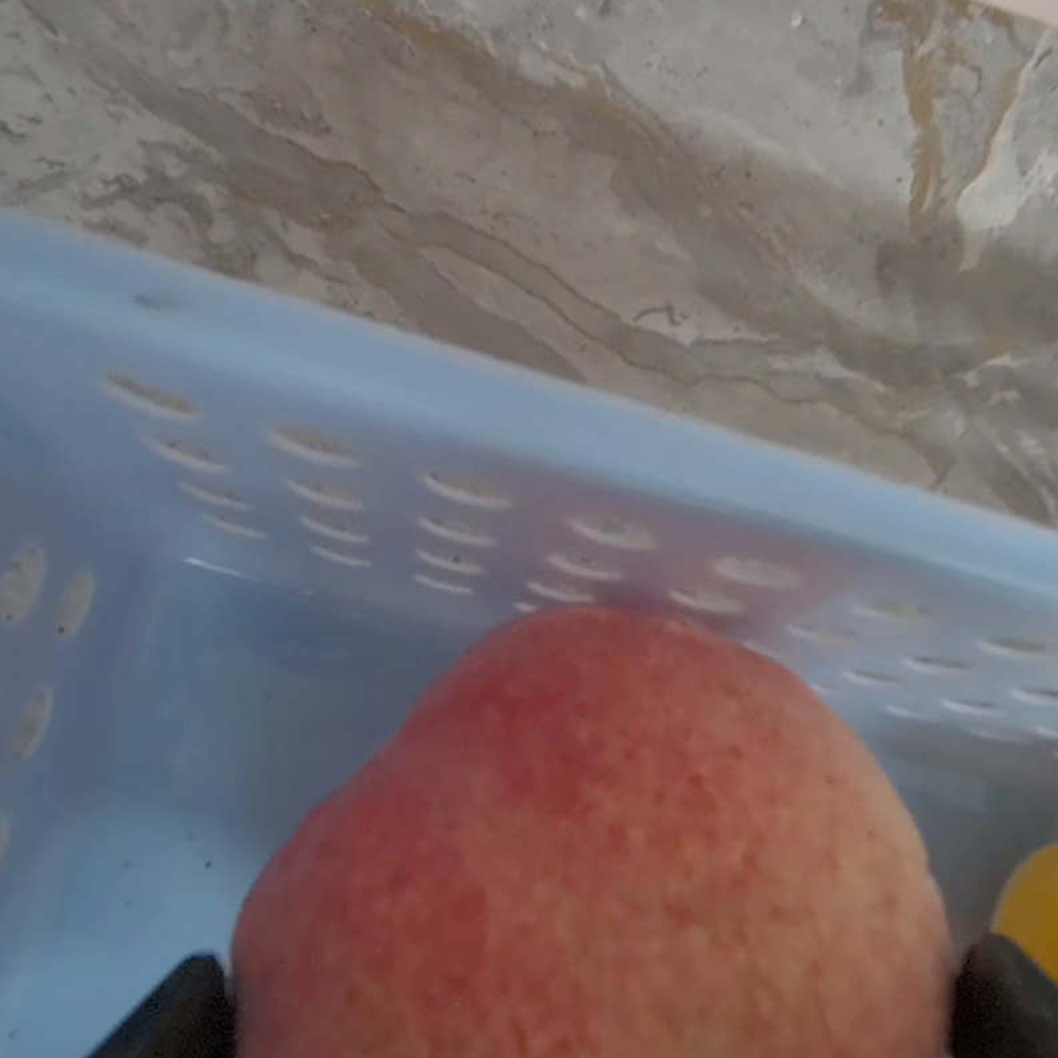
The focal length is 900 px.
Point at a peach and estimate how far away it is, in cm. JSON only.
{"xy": [597, 967], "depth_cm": 7.5}
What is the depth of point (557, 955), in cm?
7.5
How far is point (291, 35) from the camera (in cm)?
16.6
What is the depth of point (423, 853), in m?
0.08
